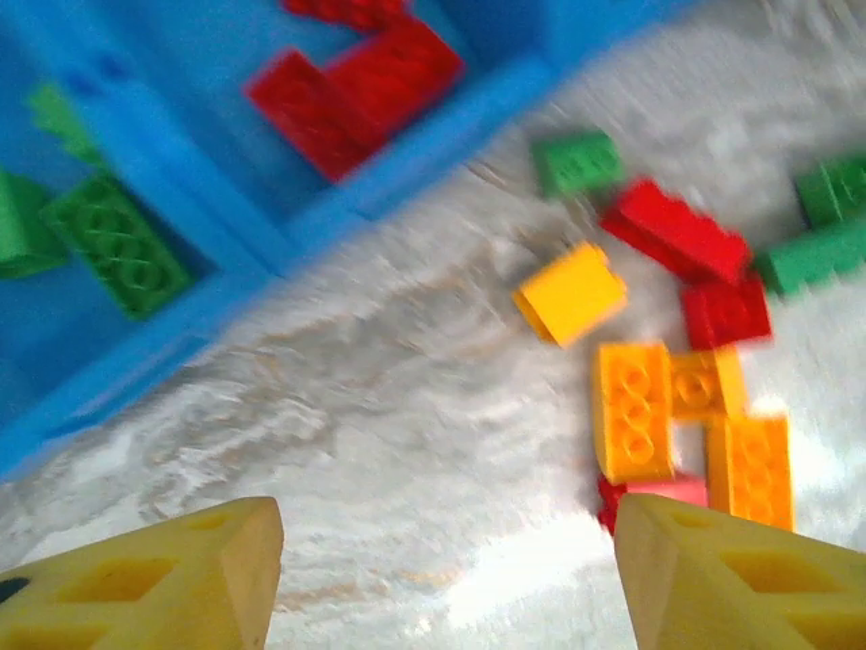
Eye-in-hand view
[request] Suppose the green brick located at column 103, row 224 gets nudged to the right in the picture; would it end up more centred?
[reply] yes
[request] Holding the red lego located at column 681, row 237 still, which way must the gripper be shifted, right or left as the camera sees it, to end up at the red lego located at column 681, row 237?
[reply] right
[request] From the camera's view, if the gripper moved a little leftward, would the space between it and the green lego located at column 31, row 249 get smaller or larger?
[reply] smaller
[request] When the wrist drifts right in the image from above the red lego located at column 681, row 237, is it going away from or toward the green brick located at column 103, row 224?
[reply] away from
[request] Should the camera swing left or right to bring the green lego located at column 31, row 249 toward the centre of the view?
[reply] left
